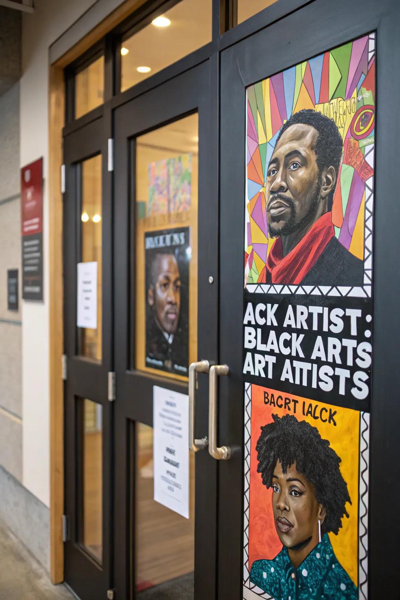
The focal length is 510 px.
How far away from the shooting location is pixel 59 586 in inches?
106

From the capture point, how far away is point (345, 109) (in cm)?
126

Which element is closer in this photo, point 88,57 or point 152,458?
point 152,458

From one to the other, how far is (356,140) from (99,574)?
86.8 inches

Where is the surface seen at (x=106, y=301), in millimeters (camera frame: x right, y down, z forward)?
(-424, 6, 2328)

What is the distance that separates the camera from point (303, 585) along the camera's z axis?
4.51 feet

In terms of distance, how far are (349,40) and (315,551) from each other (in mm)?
1296

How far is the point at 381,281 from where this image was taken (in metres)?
1.17

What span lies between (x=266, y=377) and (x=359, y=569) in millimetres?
528

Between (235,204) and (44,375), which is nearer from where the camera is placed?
(235,204)

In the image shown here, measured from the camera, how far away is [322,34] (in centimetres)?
131

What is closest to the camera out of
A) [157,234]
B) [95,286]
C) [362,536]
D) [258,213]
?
[362,536]

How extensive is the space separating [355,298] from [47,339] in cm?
194

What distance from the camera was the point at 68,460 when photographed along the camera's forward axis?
270 centimetres

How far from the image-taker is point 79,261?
2.63 metres

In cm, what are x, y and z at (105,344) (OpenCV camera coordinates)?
(-43, 21, 236)

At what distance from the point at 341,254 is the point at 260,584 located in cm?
100

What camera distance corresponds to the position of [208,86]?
172 cm

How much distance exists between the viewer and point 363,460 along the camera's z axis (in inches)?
48.0

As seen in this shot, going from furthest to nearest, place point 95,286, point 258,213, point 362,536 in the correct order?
1. point 95,286
2. point 258,213
3. point 362,536

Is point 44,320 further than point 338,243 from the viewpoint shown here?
Yes

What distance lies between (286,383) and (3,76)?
2630 millimetres

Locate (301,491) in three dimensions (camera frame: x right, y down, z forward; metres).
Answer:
(0.28, 0.52, 1.39)
